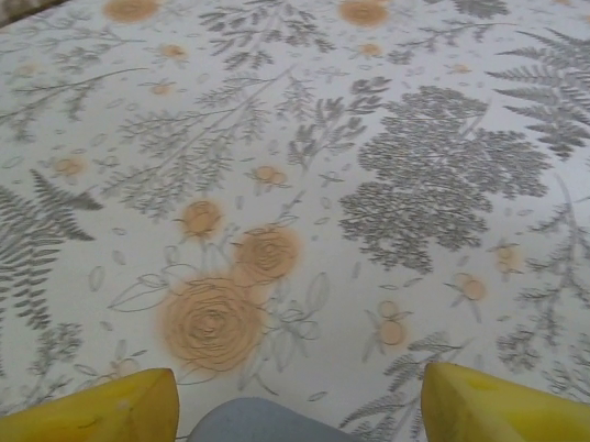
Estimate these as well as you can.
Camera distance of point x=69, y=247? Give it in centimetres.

I'd estimate 20.0 centimetres.

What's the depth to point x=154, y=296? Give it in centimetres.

Somewhere near 18.8 centimetres.

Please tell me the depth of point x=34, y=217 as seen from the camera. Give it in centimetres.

Its depth is about 20.9 centimetres.

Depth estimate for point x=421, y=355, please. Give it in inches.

Estimated at 7.1 inches.

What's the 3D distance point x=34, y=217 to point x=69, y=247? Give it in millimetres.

Approximately 28 millimetres.

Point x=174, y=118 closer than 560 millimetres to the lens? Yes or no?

Yes.

